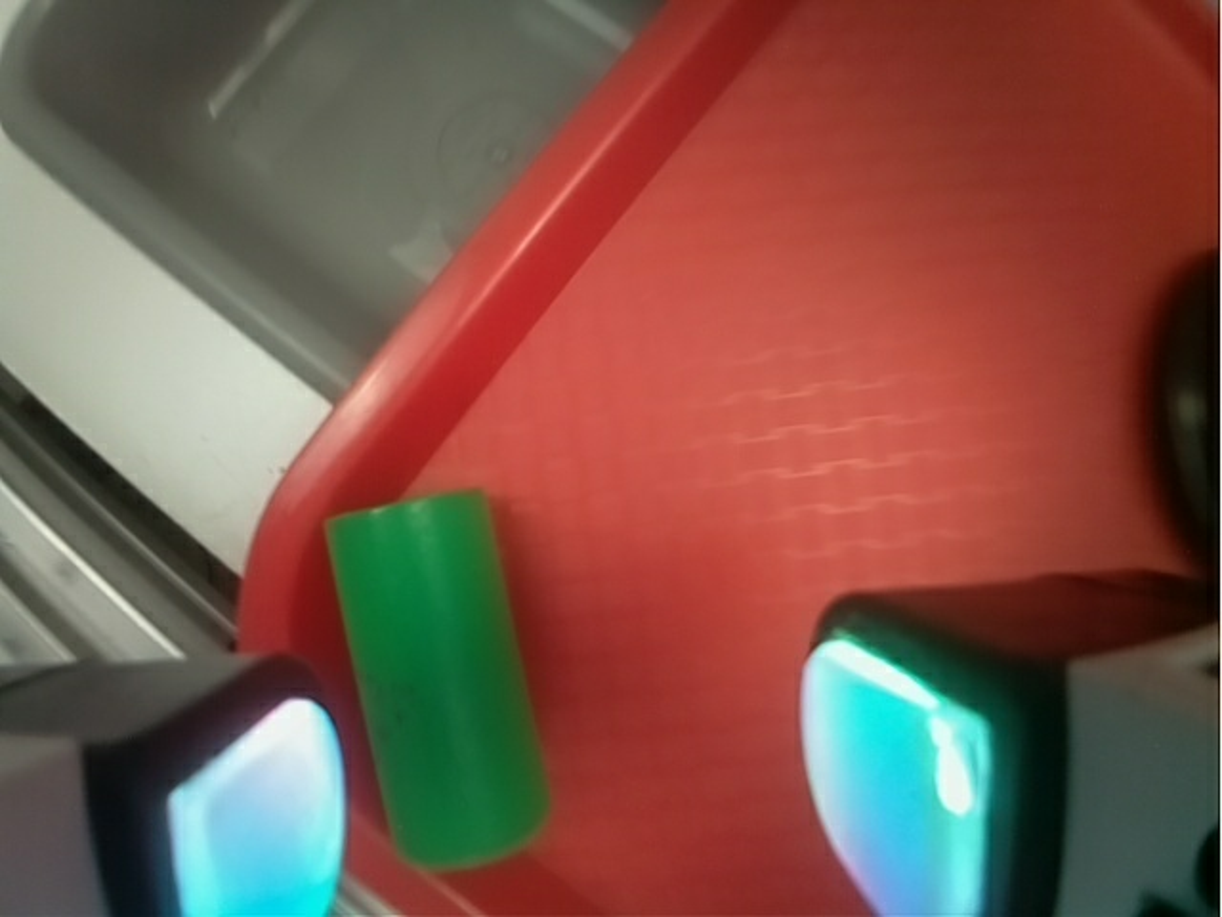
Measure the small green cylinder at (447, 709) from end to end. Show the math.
Actual size ≈ 6.5 cm
Edges: (403, 502), (480, 863)
Size in pixels = √((480 - 403)² + (863 - 502)²) = 369 px
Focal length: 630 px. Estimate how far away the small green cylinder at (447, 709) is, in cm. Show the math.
Distance = focal length · actual size / size in pixels = 630 · 6.5 / 369 = 11.1 cm
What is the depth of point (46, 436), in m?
0.158
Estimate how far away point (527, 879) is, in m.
0.131
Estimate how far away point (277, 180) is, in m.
0.158
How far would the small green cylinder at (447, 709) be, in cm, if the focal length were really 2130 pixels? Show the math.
Distance = focal length · actual size / size in pixels = 2130 · 6.5 / 369 = 37.5 cm
